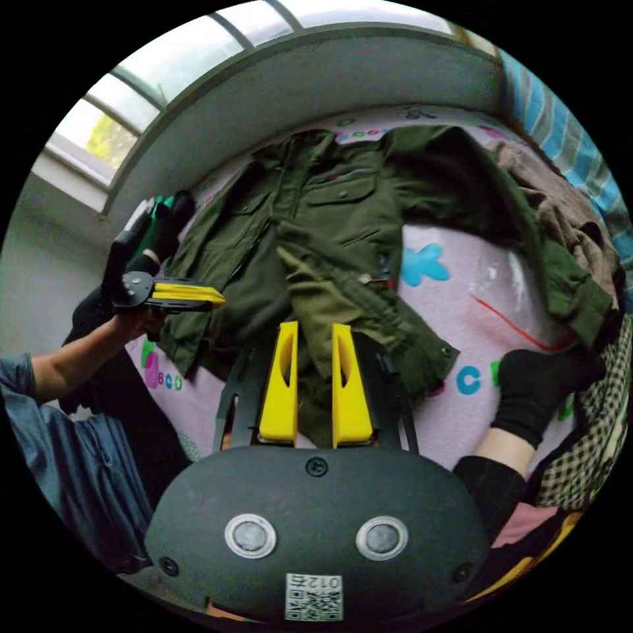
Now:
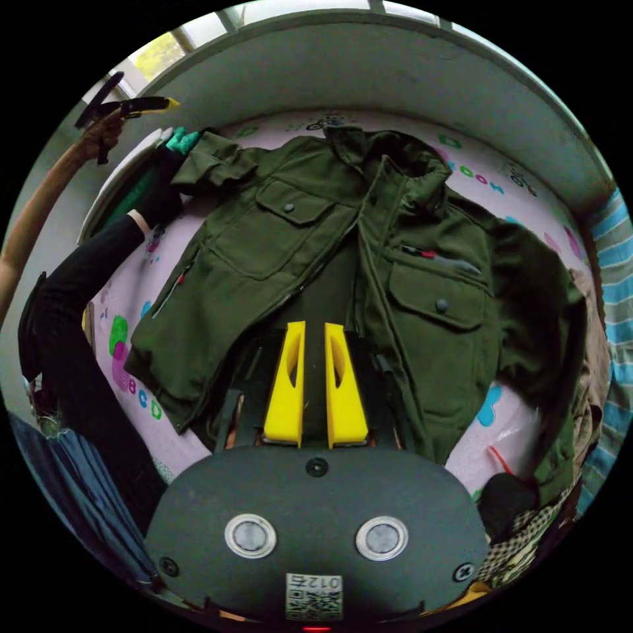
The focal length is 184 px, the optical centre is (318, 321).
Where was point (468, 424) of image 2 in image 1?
[395, 237]
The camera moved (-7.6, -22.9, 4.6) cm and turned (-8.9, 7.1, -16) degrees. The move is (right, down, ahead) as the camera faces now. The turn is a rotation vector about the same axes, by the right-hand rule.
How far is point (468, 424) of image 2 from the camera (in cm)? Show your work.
In image 1: (395, 237)
Lens distortion: too large to triangulate
Depth by eye ≈ 15.3 cm
